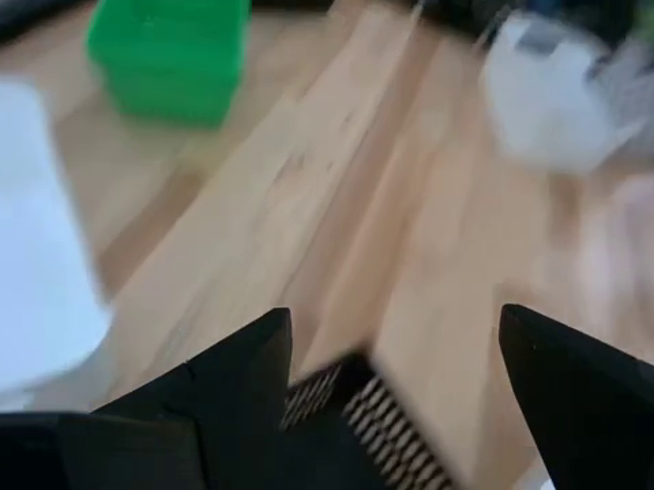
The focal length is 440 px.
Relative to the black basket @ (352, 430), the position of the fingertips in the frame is higher.
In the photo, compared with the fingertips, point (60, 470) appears lower.
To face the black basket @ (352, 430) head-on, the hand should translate 0.012 meters left and 0.151 meters down.
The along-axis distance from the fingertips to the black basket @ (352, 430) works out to 0.130 meters.
